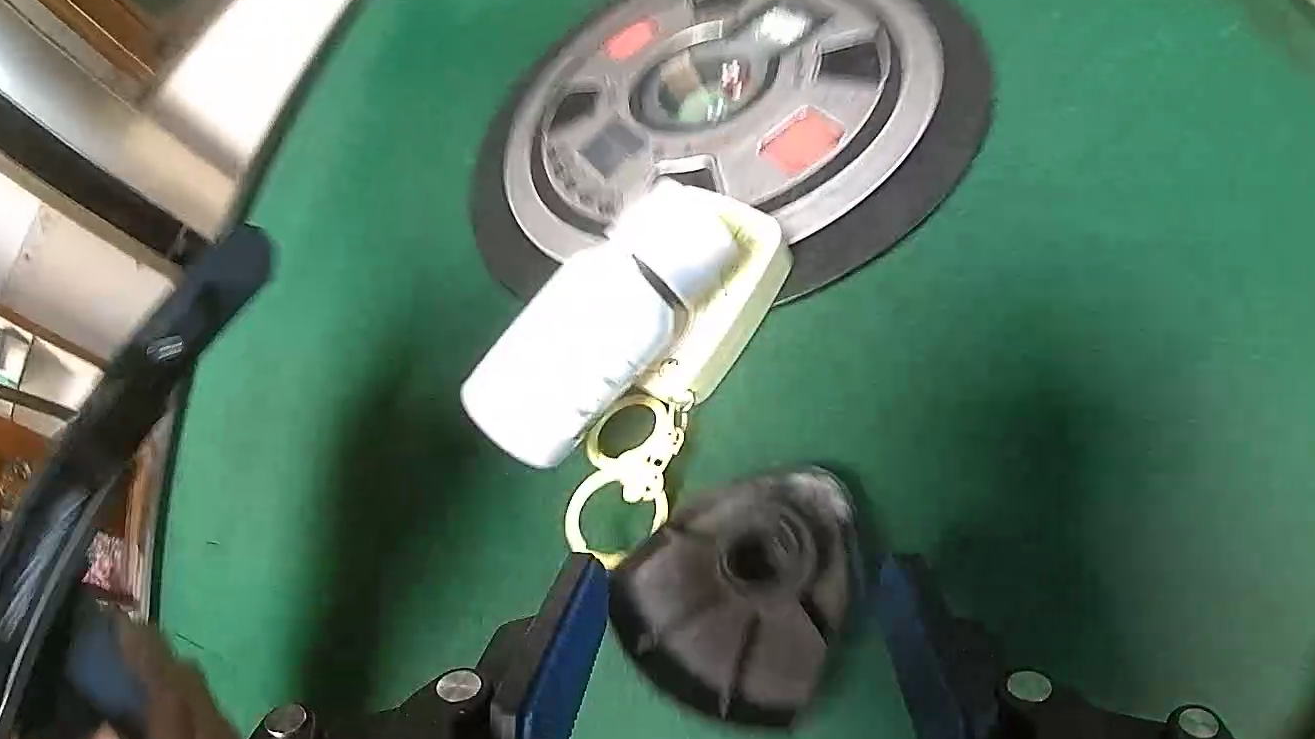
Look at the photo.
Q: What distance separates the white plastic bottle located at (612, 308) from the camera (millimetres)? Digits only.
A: 160
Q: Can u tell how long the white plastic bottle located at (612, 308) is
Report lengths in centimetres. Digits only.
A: 9.2
